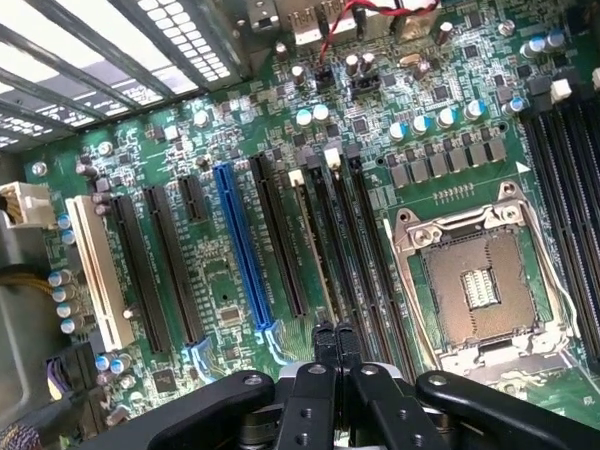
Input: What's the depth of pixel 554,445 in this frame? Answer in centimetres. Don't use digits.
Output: eight centimetres
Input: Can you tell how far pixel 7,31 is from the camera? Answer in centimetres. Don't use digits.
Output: thirteen centimetres
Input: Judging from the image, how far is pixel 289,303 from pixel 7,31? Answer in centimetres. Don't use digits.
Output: sixteen centimetres
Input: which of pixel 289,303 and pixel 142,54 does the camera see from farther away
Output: pixel 289,303
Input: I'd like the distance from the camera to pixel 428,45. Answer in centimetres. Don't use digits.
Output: twenty-one centimetres
